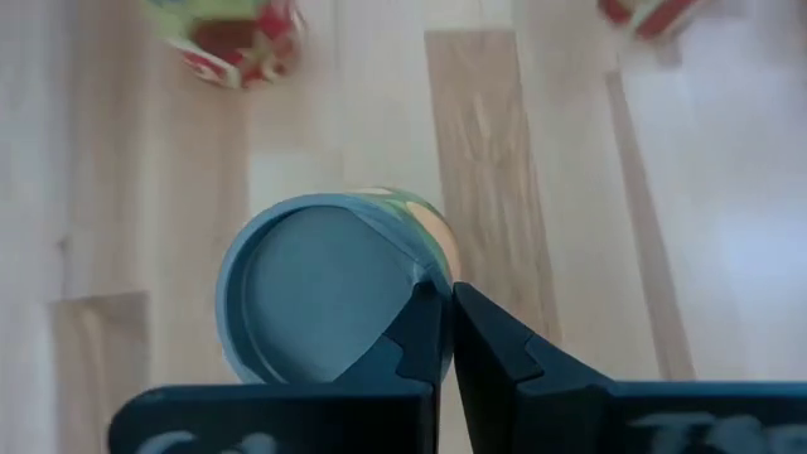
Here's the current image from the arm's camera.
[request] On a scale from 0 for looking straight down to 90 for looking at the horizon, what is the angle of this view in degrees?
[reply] 11
